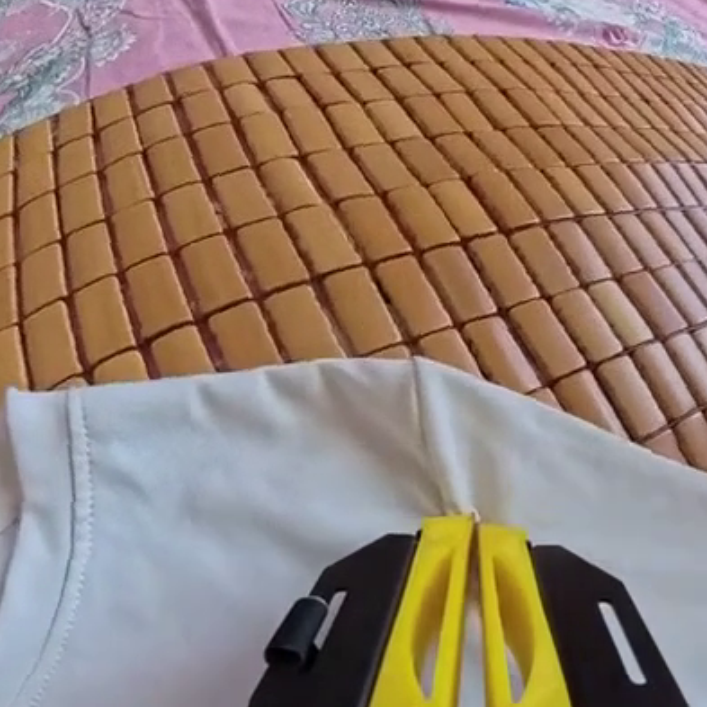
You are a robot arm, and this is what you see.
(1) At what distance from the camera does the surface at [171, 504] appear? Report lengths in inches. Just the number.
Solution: 6.0
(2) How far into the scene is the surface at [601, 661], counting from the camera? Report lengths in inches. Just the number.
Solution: 2.5
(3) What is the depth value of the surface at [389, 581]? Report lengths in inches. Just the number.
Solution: 3.6
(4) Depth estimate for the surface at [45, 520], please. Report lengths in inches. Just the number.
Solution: 5.6
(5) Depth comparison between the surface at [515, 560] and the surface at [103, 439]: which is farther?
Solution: surface at [103, 439]
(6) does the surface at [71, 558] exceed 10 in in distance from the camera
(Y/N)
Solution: N
